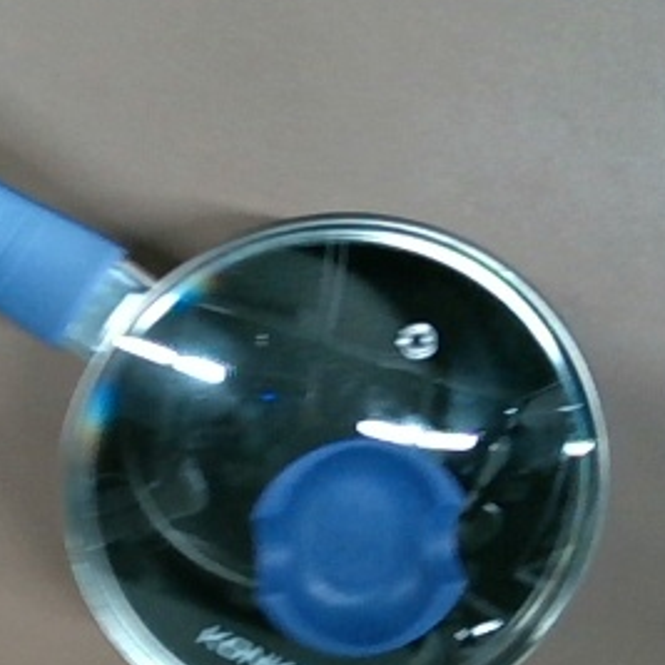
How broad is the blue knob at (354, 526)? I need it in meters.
0.052 m
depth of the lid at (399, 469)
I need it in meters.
0.254 m
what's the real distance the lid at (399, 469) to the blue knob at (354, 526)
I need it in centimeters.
1.9 cm
